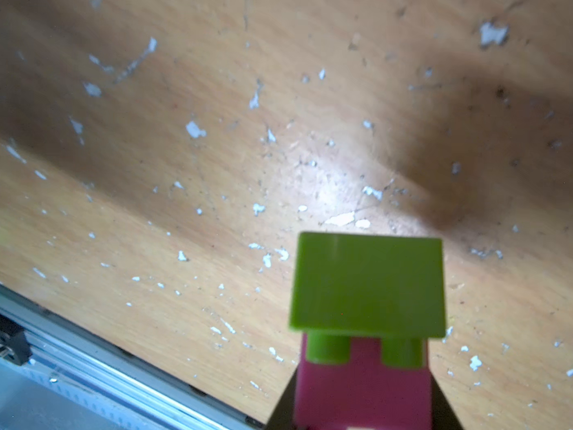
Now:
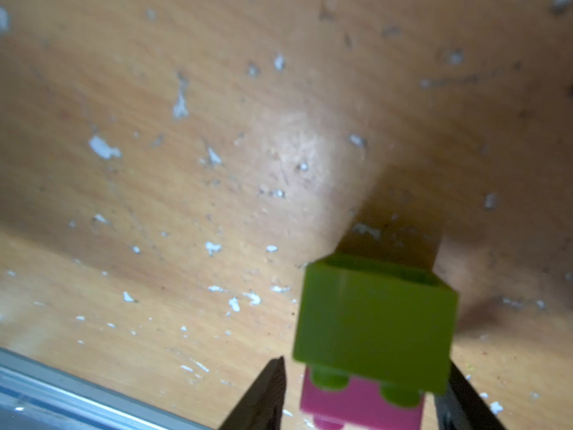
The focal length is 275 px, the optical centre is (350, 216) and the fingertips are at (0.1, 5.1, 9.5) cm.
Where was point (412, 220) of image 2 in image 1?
[404, 183]
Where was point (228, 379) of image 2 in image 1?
[249, 341]
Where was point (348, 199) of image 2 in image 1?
[360, 167]
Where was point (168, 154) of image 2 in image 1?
[239, 134]
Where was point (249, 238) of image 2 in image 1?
[286, 199]
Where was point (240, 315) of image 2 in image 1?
[270, 271]
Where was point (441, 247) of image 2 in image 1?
[425, 204]
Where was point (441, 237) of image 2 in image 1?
[424, 197]
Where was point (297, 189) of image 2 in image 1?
[325, 160]
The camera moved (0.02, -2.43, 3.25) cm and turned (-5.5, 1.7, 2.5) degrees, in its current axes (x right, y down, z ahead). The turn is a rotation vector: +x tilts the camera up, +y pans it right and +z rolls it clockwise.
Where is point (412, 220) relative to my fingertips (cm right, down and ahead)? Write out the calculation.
Same point in image 1: (404, 183)
Lens distortion: small
Corrected for the turn = (404, 183) rotated by (5.5, -1.7, -2.5) degrees = (394, 154)
Parallax in y = 154 - 220 = -66 px
Pixels from centre = 154 - 216 = -62 px
Depth = (focal length · move down - pixels from centre · move ahead) / parallax = (275 · (-2.43) - (-62) · 3.25) / (-66) = (-668.25 - (-201.5)) / (-66) = -466.75 / (-66) = 7.1 cm
Right of the camera = (x - centre x) · depth / focal length = (412 - 350) · 7.1 / 275 = 1.6 cm
Down from the camera = (y - centre y) · depth / focal length = (220 - 216) · 7.1 / 275 = 0.1 cm
Offset = (right, down, depth) - fingertips = (1.6, 0.1, 7.1) - (0.1, 5.1, 9.5) = (1.5, -5.0, -2.4) cm
Between the fingers? no
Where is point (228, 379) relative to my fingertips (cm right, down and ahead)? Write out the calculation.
Same point in image 1: (249, 341)
Lens distortion: small
Corrected for the turn = (249, 341) rotated by (5.5, -1.7, -2.5) degrees = (249, 316)
Parallax in y = 316 - 379 = -63 px
Pixels from centre = 316 - 216 = 100 px
Depth = (focal length · move down - pixels from centre · move ahead) / parallax = (275 · (-2.43) - 100 · 3.25) / (-63) = (-668.25 - 325) / (-63) = -993.25 / (-63) = 15.8 cm
Right of the camera ≈ -7.1 cm
Down from the camera ≈ 8.8 cm
Offset = (right, down, depth) - fingertips = (-7.1, 8.8, 15.8) - (0.1, 5.1, 9.5) = (-7.2, 3.7, 6.3) cm
Between the fingers? no
